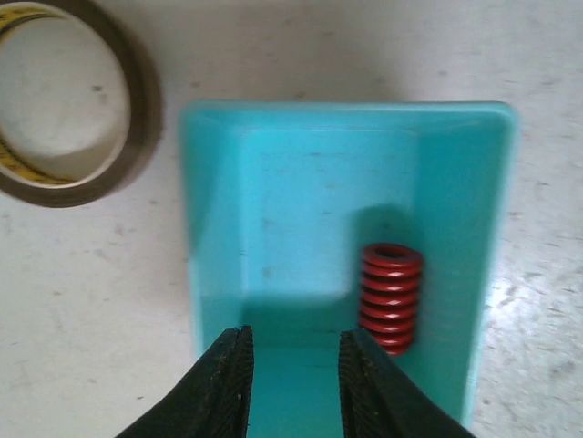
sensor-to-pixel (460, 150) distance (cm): 14.3
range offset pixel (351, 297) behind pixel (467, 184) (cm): 6.4
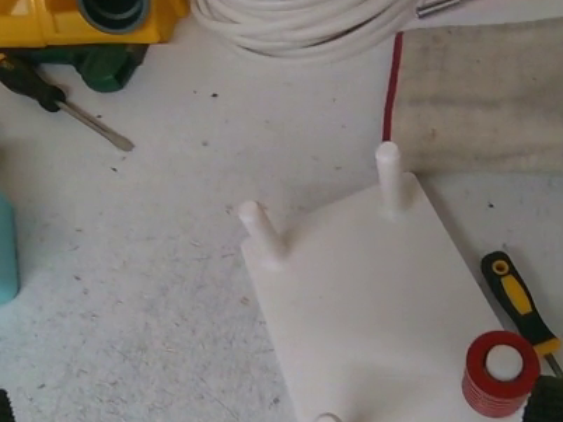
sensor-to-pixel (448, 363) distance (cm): 29.1
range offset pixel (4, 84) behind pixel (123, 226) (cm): 8.7
